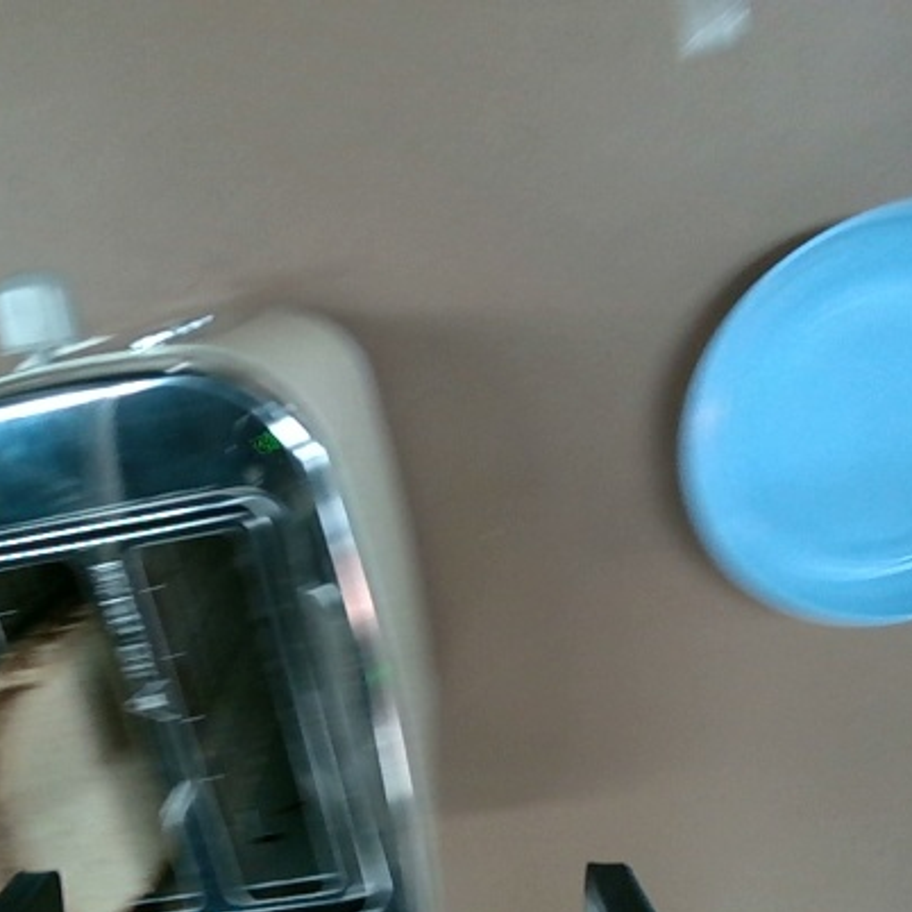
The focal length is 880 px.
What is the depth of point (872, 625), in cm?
46.2
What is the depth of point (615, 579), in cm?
46.0
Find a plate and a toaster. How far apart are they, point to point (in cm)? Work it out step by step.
Plate: pixel (890, 452), depth ≈ 42.3 cm
Toaster: pixel (184, 477), depth ≈ 26.1 cm
Gap in the image plane ≈ 30.5 cm
Depth gap = 42.3 - 26.1 = 16.2 cm
Straight-line distance = sqrt(gap in the image plane^2 + depth gap^2) = sqrt(30.5^2 + 16.2^2) = 34.5 cm
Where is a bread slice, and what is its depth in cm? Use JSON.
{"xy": [48, 783], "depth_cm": 27.1}
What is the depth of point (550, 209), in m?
0.400
